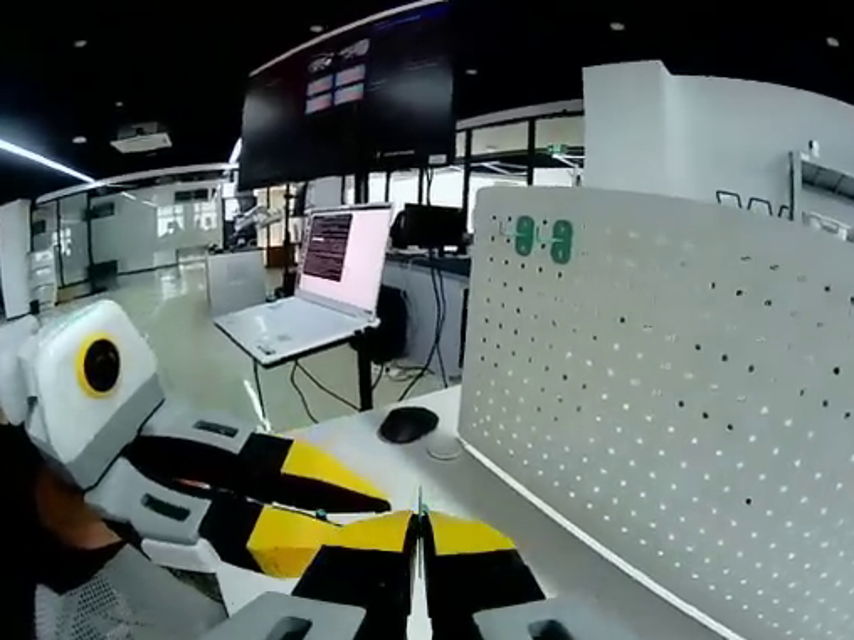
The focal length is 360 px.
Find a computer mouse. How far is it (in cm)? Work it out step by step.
Location: (407, 424)
Endpoints: (382, 424), (437, 424)
Size in pixels = 437 - 382 = 55 px
Physical size ≈ 8.9 cm
Distance from the camera = focal length · physical size / size in pixels = 360 · 8.9 / 55 = 58.3 cm
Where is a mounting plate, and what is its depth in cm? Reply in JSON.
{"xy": [696, 420], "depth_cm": 22.2}
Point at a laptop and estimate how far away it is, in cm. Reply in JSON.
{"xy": [320, 279], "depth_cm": 83.9}
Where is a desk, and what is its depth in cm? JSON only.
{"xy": [358, 437], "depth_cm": 54.0}
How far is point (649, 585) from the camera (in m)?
0.250
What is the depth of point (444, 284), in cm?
246.2
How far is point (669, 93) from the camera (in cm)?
165.1
